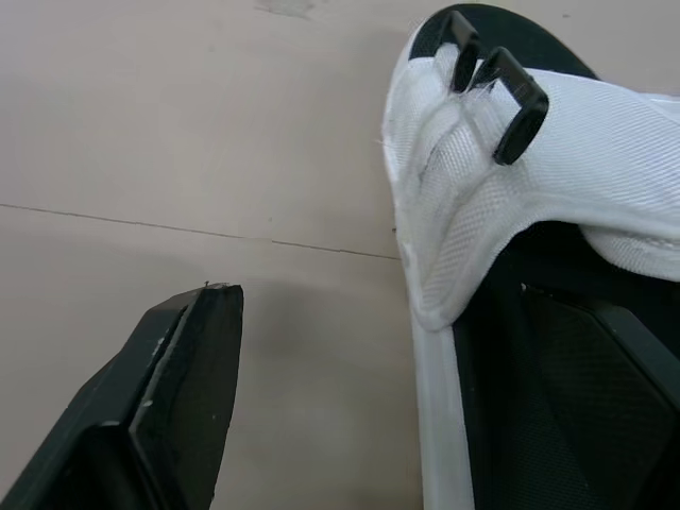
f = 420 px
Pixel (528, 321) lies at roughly 3.4 in from the camera.
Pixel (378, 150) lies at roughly 5.7 in from the camera.
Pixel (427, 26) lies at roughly 5.3 in from the camera.
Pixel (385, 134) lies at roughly 5.1 in from the camera.
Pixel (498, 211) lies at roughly 3.5 in from the camera.
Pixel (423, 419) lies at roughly 3.8 in from the camera.
